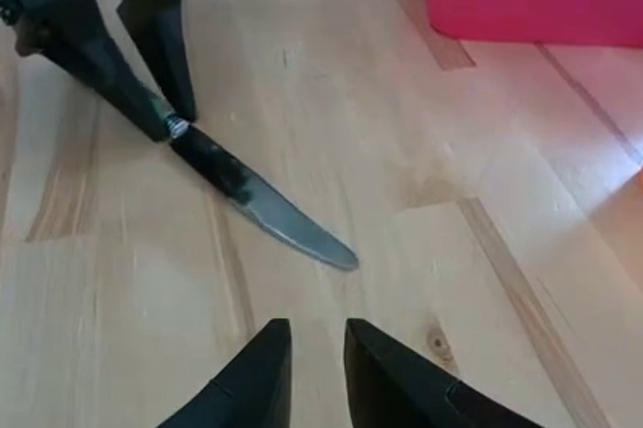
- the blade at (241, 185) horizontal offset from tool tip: Left 2.8 cm
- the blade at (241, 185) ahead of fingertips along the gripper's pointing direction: 13.6 cm
